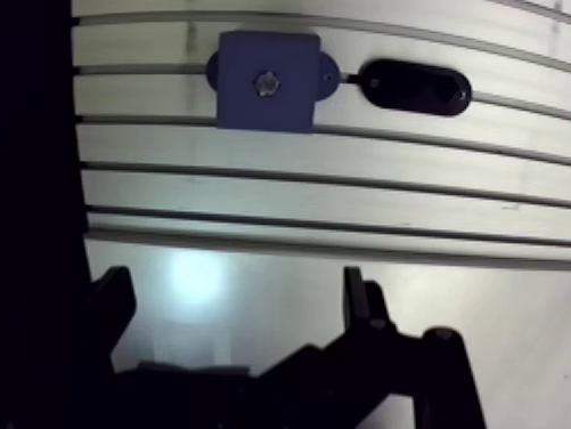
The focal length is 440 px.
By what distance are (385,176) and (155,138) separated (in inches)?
8.97

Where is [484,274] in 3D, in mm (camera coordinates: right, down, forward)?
(223, 67, 451)

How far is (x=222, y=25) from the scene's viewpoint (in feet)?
1.186

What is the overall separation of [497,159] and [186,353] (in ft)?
1.394

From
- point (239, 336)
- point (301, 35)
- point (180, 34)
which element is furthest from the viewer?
point (239, 336)

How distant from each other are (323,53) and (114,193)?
0.834 ft

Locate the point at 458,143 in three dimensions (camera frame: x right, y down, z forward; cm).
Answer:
(17.0, -7.1, 40.5)

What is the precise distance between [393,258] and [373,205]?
6.4cm

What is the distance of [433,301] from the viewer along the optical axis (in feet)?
1.535

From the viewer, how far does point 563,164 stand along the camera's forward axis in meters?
0.401

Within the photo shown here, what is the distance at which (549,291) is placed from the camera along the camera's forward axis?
459mm

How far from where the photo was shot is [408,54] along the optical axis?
0.365m

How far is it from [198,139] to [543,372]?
1.806 feet

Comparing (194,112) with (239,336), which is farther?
(239,336)

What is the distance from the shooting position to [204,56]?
1.227 feet

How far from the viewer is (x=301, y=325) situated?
19.26 inches

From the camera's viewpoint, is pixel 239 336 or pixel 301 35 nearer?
pixel 301 35

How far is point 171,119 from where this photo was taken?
1.341ft

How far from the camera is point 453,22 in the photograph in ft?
1.141

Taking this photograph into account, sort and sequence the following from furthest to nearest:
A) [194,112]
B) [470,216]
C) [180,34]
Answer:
[470,216], [194,112], [180,34]

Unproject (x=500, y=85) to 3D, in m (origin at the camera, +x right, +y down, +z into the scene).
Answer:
(0.204, -0.126, 0.369)

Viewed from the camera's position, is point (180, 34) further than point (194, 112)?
No

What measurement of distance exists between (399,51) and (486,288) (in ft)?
0.921
